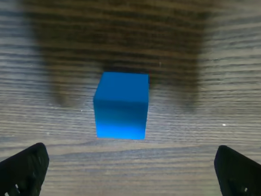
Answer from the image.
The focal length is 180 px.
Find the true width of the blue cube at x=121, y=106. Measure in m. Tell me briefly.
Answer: The real-world width of the blue cube at x=121, y=106 is close to 0.025 metres.
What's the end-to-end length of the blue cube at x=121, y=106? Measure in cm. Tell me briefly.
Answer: The physical length of the blue cube at x=121, y=106 comes to roughly 3.6 centimetres.
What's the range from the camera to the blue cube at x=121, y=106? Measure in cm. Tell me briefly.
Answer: From the lens, the blue cube at x=121, y=106 is about 8.2 centimetres away.
